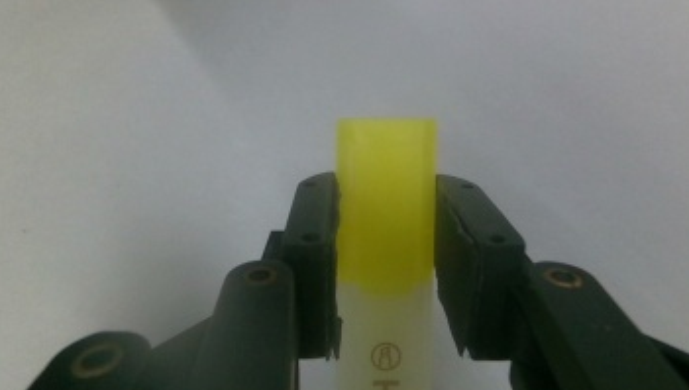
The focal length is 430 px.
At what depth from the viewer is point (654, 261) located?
0.146 metres

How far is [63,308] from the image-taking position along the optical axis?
14.7 centimetres

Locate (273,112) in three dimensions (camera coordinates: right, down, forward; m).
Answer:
(-0.028, -0.033, 0.167)

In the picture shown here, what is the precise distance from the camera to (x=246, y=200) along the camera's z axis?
0.157m

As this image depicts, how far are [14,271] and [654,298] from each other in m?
0.221

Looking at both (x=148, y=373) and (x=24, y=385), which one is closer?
(x=148, y=373)

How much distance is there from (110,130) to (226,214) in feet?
0.196

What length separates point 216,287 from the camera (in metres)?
0.148

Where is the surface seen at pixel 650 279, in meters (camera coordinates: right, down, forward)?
(0.104, 0.029, 0.145)

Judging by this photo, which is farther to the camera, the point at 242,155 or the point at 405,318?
the point at 242,155

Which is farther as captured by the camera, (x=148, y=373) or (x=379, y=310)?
(x=379, y=310)

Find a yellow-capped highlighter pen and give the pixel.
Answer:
(387, 204)

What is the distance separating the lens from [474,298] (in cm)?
7.3

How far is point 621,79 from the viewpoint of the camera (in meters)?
0.169

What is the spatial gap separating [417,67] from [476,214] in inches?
4.20

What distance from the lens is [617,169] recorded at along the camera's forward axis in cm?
15.7

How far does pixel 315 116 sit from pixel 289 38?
0.039 metres

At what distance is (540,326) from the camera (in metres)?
0.061
